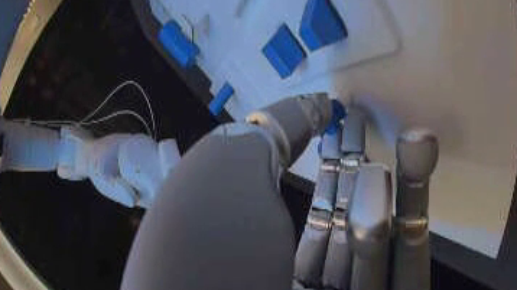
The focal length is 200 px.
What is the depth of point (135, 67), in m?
0.599
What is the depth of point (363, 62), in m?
0.092
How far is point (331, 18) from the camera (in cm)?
7.5
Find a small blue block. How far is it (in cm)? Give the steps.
Position in the image: (285, 51)
Edges: (272, 39), (296, 64)
Apparent size = sqrt((296 - 272)^2 + (64 - 39)^2) = 35 px
Actual size: about 1.8 cm
Distance from the camera = focal length * actual size / apparent size = 200 * 1.8 / 35 = 10.3 cm
